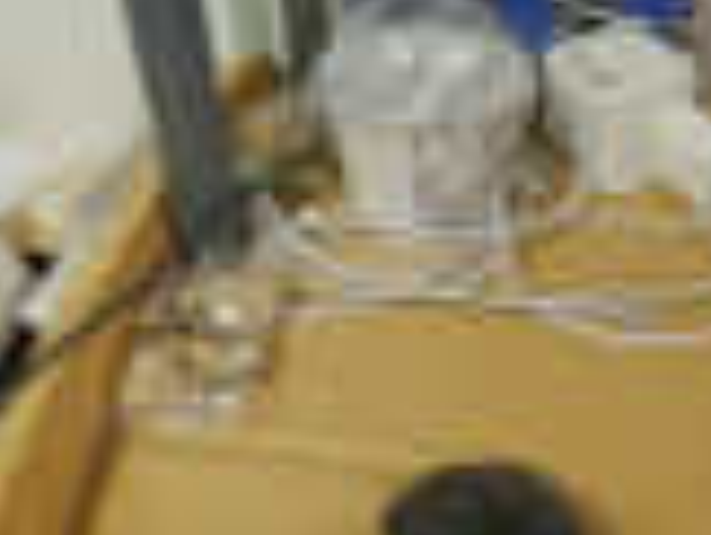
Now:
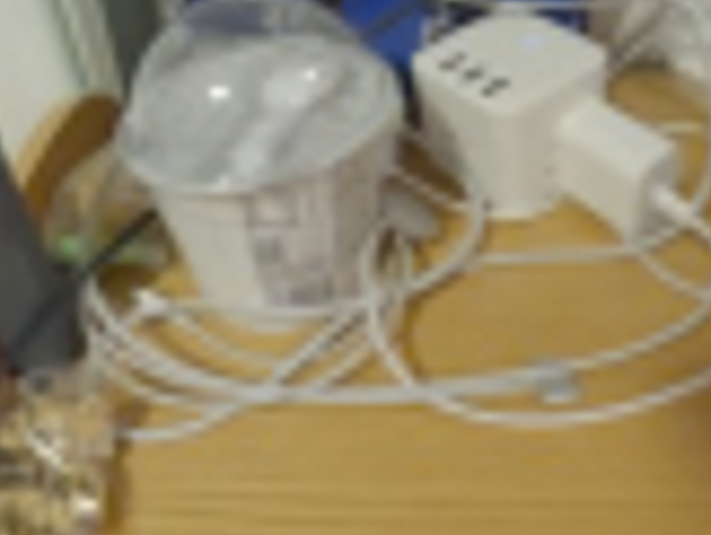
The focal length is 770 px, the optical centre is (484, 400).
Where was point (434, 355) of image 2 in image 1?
[542, 281]
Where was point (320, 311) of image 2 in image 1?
[457, 235]
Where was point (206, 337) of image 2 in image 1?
[358, 249]
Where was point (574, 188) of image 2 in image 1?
[664, 171]
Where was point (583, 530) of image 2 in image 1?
[648, 419]
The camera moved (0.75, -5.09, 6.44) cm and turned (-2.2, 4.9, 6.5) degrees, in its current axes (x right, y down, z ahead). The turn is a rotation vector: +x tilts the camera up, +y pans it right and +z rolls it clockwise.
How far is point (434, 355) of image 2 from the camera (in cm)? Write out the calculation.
Match in image 1: (542, 281)
Lens distortion: small
Corrected for the turn = (542, 281) rotated by (2.2, -4.9, -6.5) degrees = (461, 249)
Disparity in y = 249 - 355 = -106 px
Pixels from centre = 249 - 400 = -151 px
Depth = (focal length * move down - pixels from centre * move ahead) / disparity = (770 * (-5.09) - (-151) * 6.44) / (-106) = (-3919.3 - (-972.44)) / (-106) = -2946.86 / (-106) = 27.8 cm
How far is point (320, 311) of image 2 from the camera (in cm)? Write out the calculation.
Match in image 1: (457, 235)
Lens distortion: small
Corrected for the turn = (457, 235) rotated by (2.2, -4.9, -6.5) degrees = (370, 210)
Disparity in y = 210 - 311 = -101 px
Pixels from centre = 210 - 400 = -190 px
Depth = (focal length * move down - pixels from centre * move ahead) / disparity = (770 * (-5.09) - (-190) * 6.44) / (-101) = (-3919.3 - (-1223.6)) / (-101) = -2695.7 / (-101) = 26.7 cm
